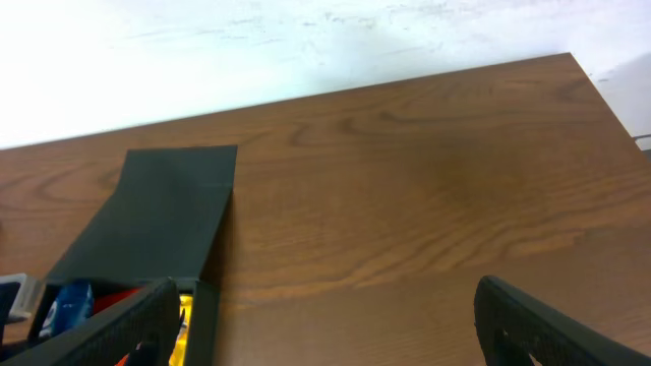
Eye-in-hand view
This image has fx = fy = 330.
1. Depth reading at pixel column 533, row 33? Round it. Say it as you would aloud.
Fifty-nine centimetres.
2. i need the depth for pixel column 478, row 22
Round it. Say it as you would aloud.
Fifty-five centimetres.
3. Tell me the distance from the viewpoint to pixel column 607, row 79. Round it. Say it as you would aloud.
Seventy-three centimetres.
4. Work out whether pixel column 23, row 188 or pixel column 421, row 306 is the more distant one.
Pixel column 23, row 188.
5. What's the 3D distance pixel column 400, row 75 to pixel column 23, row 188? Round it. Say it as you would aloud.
Seventy centimetres.
